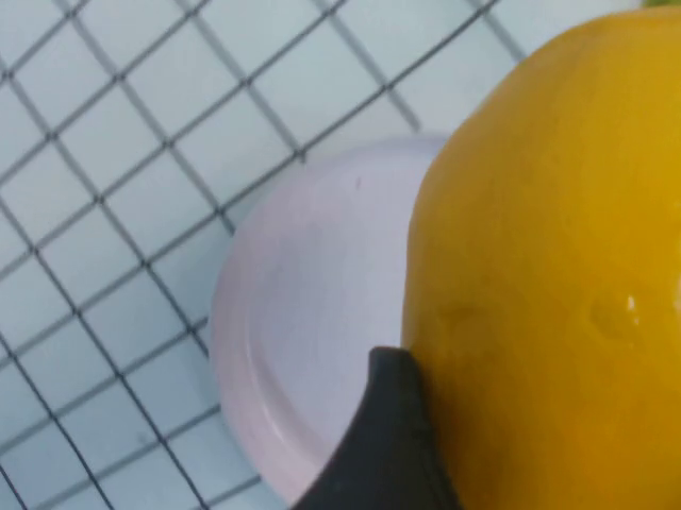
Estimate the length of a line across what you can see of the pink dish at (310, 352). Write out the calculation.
Real size ≈ 14.9 cm
Edge pixels: (270, 486), (343, 153)
Size in pixels = √((343 − 270)² + (486 − 153)²) = 341 px
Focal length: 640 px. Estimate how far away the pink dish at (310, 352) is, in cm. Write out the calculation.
Distance from the camera = focal length × real size ÷ size in pixels = 640 × 14.9 ÷ 341 = 28.0 cm
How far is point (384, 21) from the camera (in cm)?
25.7
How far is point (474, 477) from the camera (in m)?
0.102
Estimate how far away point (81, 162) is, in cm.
31.1
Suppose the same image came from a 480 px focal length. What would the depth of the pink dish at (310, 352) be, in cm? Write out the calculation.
Distance from the camera = focal length × real size ÷ size in pixels = 480 × 14.9 ÷ 341 = 21.0 cm
